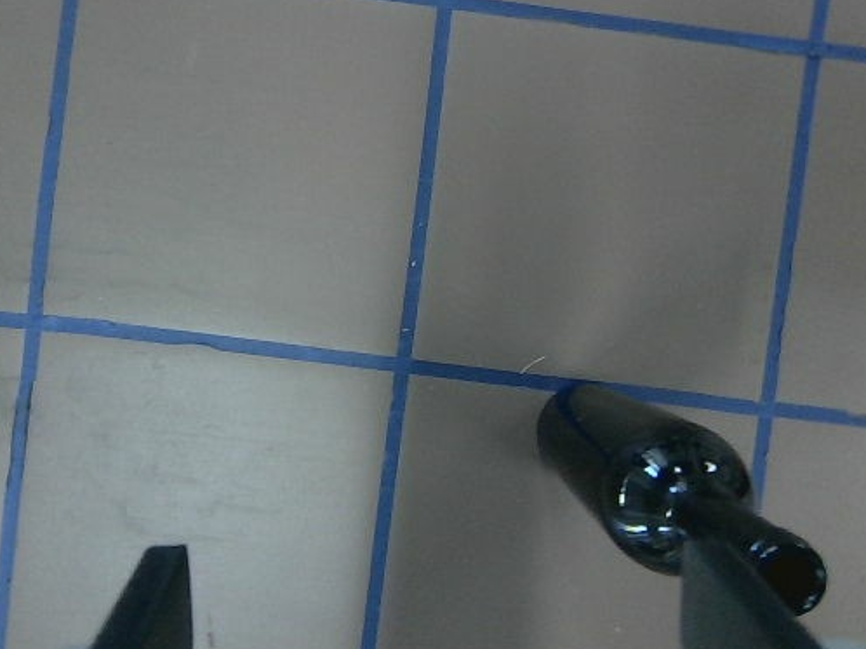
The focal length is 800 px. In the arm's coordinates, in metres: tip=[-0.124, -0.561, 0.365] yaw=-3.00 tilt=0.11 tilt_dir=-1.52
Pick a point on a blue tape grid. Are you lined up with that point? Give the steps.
Blue tape grid: pixel (37, 322)
Going straight down, the gripper lands at: (383, 359)
Error right in the picture ≈ -0.225 m
Error up in the picture ≈ 0.027 m
Picture right, in the arm's axes = (cos(yaw), sin(yaw)) = (cos(-3.00), sin(-3.00)) = (-0.990, -0.141)
Picture up, in the arm's axes = (-sin(yaw), cos(yaw)) = (0.141, -0.990)
Move = error right × picture right + error up × picture up = -0.225 × (-0.990, -0.141) + 0.027 × (0.141, -0.990) = (0.227, 0.005) m
Target = tip + move = (-0.124, -0.561) + (0.227, 0.005) = (0.103, -0.556) m
Length of the move = √(0.227² + 0.005²) = 0.227 m
Lined up (within 0.02 m)? 0.227 ≥ 0.02, so no
